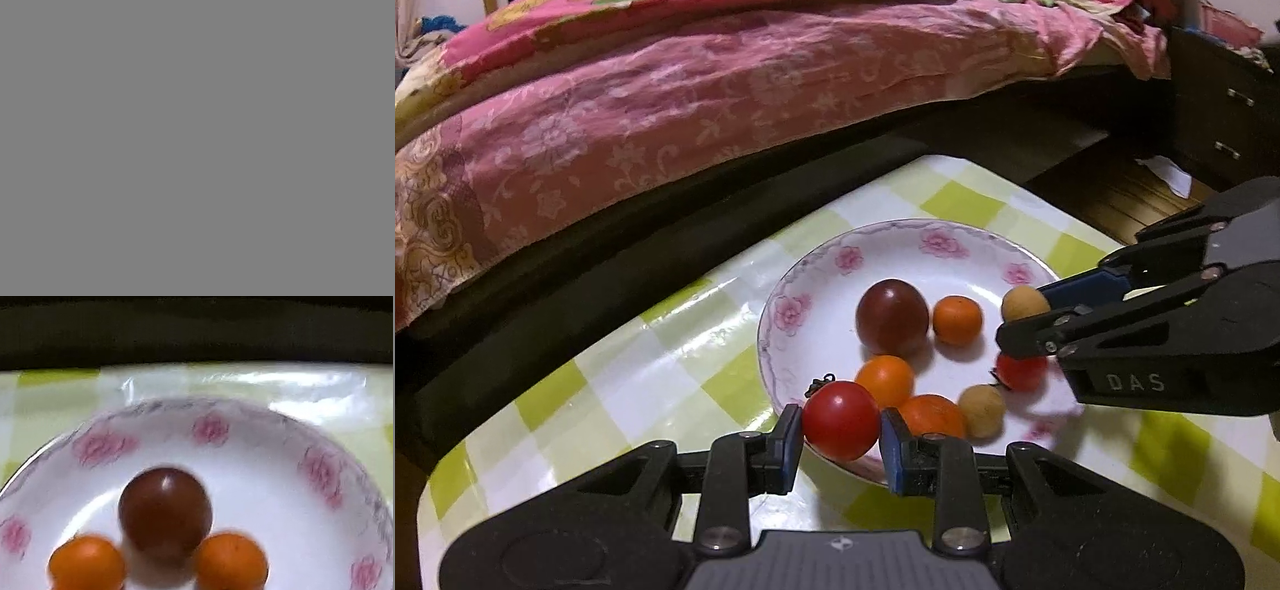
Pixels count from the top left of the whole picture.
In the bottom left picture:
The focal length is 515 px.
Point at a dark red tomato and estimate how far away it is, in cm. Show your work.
Location: (164, 514)
Edges: (142, 558), (186, 471)
Span in pixels = √((186 - 142)² + (558 - 471)²) = 97 px
Real span ≈ 4.3 cm
Distance from the camera = focal length · real span / span in pixels = 515 · 4.3 / 97 = 22.8 cm
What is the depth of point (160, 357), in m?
0.329
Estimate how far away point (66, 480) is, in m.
0.251
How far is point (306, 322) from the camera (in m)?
0.307
